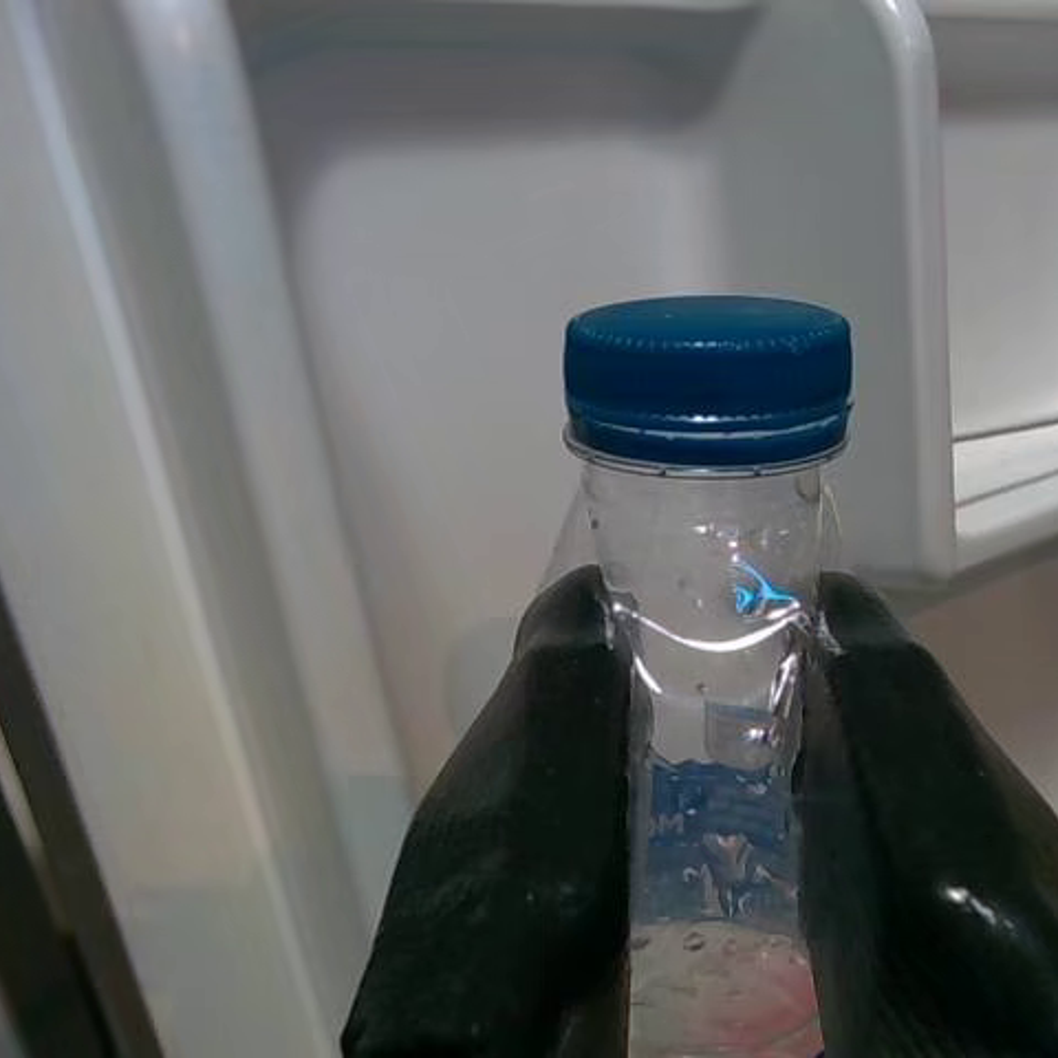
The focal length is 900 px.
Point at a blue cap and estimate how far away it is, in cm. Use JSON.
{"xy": [708, 375], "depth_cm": 7.6}
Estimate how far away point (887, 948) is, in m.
0.061
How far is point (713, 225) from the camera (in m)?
0.210
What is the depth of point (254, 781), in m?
0.173
